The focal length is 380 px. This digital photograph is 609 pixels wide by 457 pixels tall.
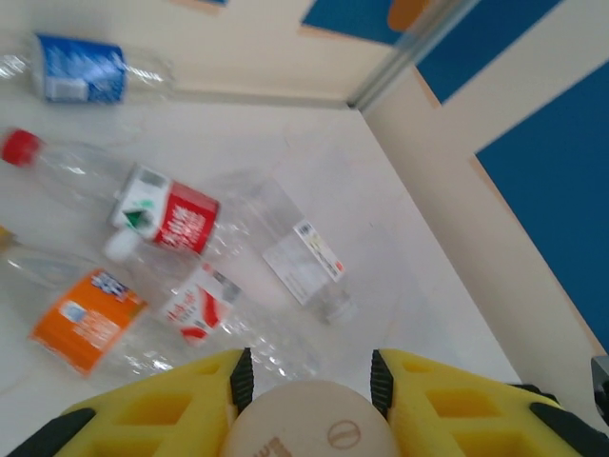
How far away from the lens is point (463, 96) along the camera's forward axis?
668mm

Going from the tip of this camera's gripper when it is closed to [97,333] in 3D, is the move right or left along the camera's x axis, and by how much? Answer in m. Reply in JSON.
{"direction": "left", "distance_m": 0.149}

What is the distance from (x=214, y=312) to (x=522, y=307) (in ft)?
1.896

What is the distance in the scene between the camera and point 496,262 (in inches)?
26.77

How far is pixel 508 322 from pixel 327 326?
41.3 centimetres

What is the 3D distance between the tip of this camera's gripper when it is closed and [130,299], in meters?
0.238

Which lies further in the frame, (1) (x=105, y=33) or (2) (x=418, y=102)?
(2) (x=418, y=102)

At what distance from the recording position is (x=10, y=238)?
285 millimetres

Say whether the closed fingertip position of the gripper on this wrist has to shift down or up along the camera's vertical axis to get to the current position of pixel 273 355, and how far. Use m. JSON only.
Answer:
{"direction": "down", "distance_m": 0.103}

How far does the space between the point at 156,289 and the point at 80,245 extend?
89 mm

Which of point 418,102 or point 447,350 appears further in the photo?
point 418,102

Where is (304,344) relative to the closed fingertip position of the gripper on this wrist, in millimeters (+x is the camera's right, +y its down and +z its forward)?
(-2, 100, 339)

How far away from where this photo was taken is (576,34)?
545mm

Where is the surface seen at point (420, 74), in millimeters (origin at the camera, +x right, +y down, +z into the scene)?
(221, -295, 716)

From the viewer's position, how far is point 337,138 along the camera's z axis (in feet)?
2.227

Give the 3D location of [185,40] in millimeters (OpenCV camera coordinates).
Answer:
(-150, -234, 465)

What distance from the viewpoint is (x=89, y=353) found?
261 mm

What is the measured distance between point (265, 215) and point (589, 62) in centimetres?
51.9

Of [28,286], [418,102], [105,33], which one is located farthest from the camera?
[418,102]

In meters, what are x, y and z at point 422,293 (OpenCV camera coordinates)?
(0.188, 0.106, 0.601)

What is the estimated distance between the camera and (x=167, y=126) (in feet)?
1.552

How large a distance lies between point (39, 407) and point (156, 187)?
200mm

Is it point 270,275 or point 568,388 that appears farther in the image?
point 568,388

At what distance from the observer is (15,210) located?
1.086 feet

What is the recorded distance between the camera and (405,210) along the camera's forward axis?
2.267ft

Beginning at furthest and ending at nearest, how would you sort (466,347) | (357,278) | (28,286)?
1. (466,347)
2. (357,278)
3. (28,286)

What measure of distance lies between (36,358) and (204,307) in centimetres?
13.2
